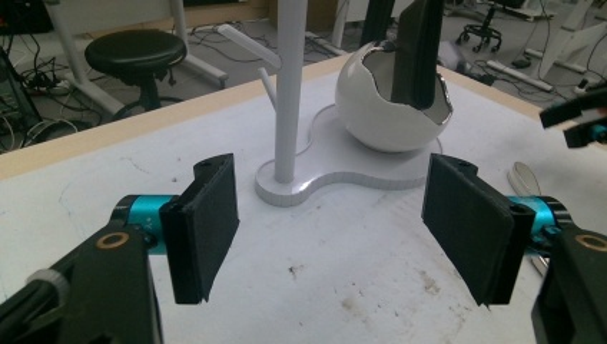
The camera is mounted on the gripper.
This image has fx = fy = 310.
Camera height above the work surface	23.2 centimeters
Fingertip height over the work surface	15.3 centimeters
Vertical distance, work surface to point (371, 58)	11.0 centimeters
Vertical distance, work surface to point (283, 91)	11.4 centimeters
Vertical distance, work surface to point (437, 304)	0.0 centimeters
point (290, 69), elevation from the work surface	13.3 centimeters
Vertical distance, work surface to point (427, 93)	10.6 centimeters
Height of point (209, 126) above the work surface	0.0 centimeters
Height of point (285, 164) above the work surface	3.7 centimeters
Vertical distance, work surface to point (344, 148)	1.6 centimeters
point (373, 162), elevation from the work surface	1.5 centimeters
